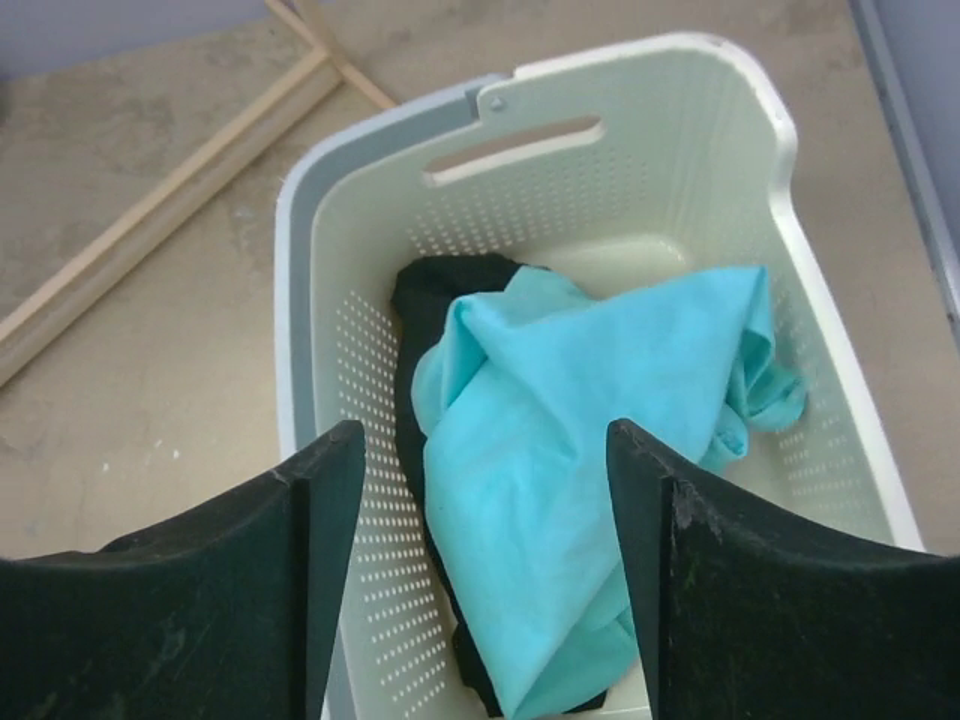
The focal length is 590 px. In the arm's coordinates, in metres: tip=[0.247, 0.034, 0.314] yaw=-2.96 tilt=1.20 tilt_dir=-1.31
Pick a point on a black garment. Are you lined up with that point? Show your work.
Black garment: pixel (431, 284)
Where the gripper would land if it went straight down: (552, 488)
Offset right in the image ≈ -0.085 m
Offset up in the image ≈ 0.148 m
Image right, in the arm's axes = (cos(yaw), sin(yaw)) = (cos(-2.96), sin(-2.96)) = (-0.984, -0.181)
Image up, in the arm's axes = (-sin(yaw), cos(yaw)) = (0.181, -0.984)
Move = offset right · image right + offset up · image up = -0.085 · (-0.984, -0.181) + 0.148 · (0.181, -0.984) = (0.110, -0.130) m
New position = tip + move = (0.247, 0.034) + (0.110, -0.130) = (0.357, -0.096) m
Distance to move = √(0.110² + (-0.130)²) = 0.170 m
Lined up (within 0.02 m)? 0.170 ≥ 0.02, so no
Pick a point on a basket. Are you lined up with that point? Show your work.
Basket: pixel (627, 165)
Where the gripper would land if it went straight down: (552, 488)
Offset right in the image ≈ 0.053 m
Offset up in the image ≈ 0.210 m
Image right, in the arm's axes = (cos(yaw), sin(yaw)) = (cos(-2.96), sin(-2.96)) = (-0.984, -0.181)
Image up, in the arm's axes = (-sin(yaw), cos(yaw)) = (0.181, -0.984)
Move = offset right · image right + offset up · image up = 0.053 · (-0.984, -0.181) + 0.210 · (0.181, -0.984) = (-0.014, -0.216) m
New position = tip + move = (0.247, 0.034) + (-0.014, -0.216) = (0.233, -0.182) m
Distance to move = √((-0.014)² + (-0.216)²) = 0.216 m
Lined up (within 0.02 m)? 0.216 ≥ 0.02, so no
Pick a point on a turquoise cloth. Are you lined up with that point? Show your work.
Turquoise cloth: pixel (534, 366)
Where the gripper would land if it went straight down: (552, 488)
Offset right in the image ≈ -0.004 m
Offset up in the image ≈ 0.059 m
Image right, in the arm's axes = (cos(yaw), sin(yaw)) = (cos(-2.96), sin(-2.96)) = (-0.984, -0.181)
Image up, in the arm's axes = (-sin(yaw), cos(yaw)) = (0.181, -0.984)
Move = offset right · image right + offset up · image up = -0.004 · (-0.984, -0.181) + 0.059 · (0.181, -0.984) = (0.015, -0.057) m
New position = tip + move = (0.247, 0.034) + (0.015, -0.057) = (0.262, -0.023) m
Distance to move = √(0.015² + (-0.057)²) = 0.059 m
Lined up (within 0.02 m)? 0.059 ≥ 0.02, so no
